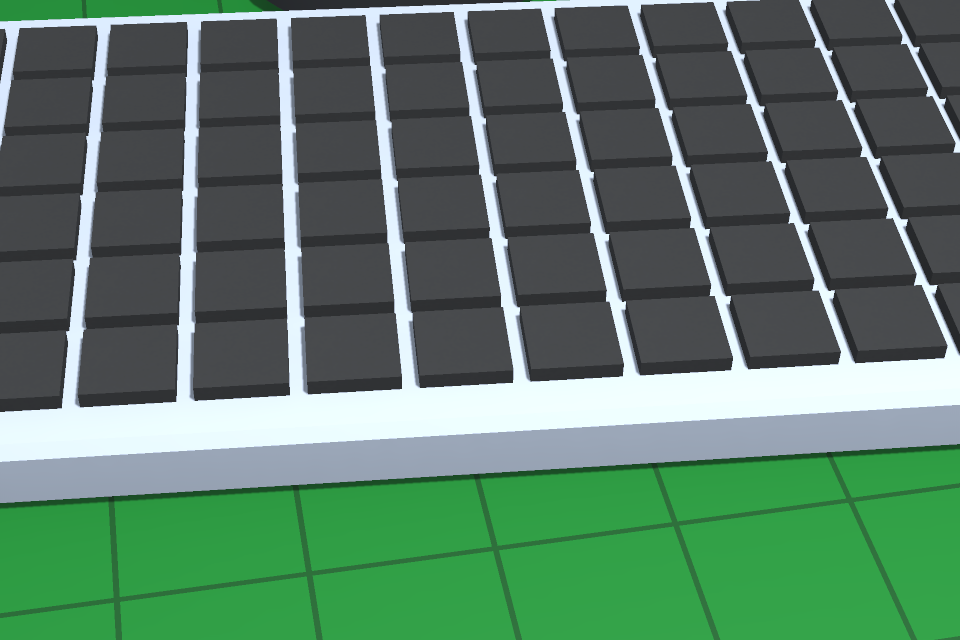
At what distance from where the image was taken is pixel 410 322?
313mm

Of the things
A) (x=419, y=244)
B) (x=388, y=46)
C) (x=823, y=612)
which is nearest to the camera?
(x=823, y=612)

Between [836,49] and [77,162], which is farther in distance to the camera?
[836,49]

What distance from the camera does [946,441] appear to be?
31.0 centimetres

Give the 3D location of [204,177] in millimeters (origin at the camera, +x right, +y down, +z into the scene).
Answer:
(-53, -27, 338)

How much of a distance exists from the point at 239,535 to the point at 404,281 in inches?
2.24

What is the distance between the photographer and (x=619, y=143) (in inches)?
13.72

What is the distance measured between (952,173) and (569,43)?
0.277 feet

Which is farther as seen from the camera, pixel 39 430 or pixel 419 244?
pixel 419 244

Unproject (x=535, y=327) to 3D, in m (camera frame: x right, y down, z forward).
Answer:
(0.010, 0.001, 0.309)

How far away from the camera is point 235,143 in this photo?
0.35 meters

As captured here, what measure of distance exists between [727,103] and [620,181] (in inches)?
1.47

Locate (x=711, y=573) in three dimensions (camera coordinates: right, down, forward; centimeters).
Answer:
(3.8, 4.2, 29.1)

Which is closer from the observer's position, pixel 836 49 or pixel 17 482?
pixel 17 482

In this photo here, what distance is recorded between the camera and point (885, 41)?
1.244 ft

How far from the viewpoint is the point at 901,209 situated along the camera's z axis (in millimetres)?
337

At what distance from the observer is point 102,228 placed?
1.069 feet

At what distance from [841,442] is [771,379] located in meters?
0.02

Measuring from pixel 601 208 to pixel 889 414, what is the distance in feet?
0.22

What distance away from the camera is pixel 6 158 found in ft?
1.12

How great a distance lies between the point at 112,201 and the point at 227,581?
8.3cm

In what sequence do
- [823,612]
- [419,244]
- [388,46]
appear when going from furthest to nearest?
[388,46]
[419,244]
[823,612]

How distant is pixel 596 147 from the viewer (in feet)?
1.14
